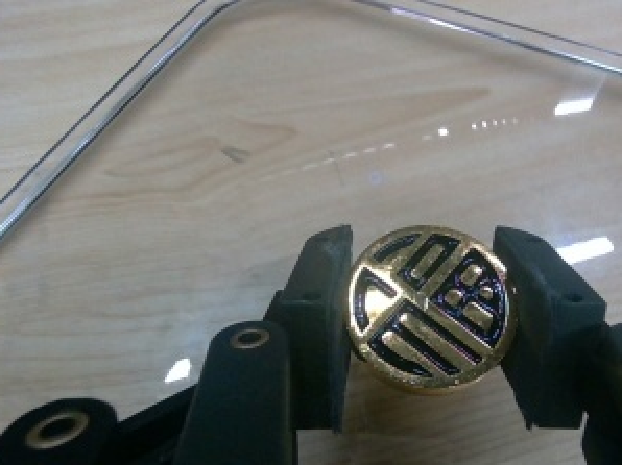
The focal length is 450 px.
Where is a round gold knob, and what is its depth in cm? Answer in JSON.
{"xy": [428, 307], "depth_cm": 8.0}
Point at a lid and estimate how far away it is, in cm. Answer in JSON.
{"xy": [355, 126], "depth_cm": 15.9}
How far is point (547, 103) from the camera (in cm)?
16.6
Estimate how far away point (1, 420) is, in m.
0.110
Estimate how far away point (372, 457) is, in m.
0.108
